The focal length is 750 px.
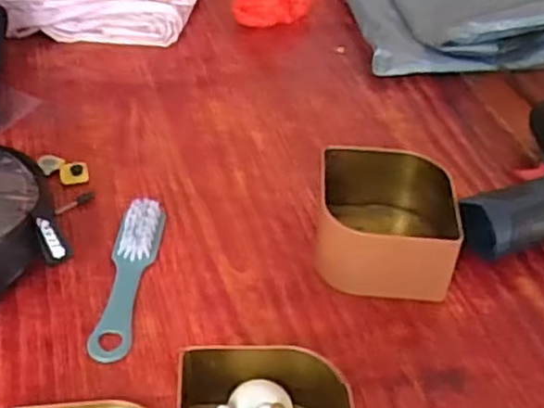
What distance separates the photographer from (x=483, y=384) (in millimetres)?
496

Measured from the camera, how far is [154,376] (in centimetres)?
49.2

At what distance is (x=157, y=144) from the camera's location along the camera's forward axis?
67.3 centimetres

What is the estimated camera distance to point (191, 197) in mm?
622

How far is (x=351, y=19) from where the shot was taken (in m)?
0.835

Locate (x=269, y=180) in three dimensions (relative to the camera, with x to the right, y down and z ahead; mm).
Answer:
(-2, -20, 641)

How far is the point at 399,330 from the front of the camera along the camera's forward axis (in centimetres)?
52.7

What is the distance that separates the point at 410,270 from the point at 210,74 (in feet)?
1.110

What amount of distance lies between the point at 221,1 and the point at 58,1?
0.195m

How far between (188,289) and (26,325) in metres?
0.117

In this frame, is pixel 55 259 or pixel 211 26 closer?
pixel 55 259

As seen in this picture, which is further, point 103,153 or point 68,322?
point 103,153

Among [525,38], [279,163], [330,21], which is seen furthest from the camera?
[330,21]

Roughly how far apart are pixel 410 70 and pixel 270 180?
214mm

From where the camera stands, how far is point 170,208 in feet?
2.005

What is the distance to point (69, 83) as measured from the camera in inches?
28.98

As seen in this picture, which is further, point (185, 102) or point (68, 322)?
point (185, 102)

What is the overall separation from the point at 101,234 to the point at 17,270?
0.243ft

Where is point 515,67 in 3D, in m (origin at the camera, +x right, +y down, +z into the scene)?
(0.240, -0.135, 0.747)

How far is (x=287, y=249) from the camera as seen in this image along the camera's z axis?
58.2 centimetres

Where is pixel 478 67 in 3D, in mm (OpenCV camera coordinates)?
(204, -135, 748)

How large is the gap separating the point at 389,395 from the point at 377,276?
0.086m

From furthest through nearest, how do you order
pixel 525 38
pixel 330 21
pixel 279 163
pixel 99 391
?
pixel 330 21
pixel 525 38
pixel 279 163
pixel 99 391
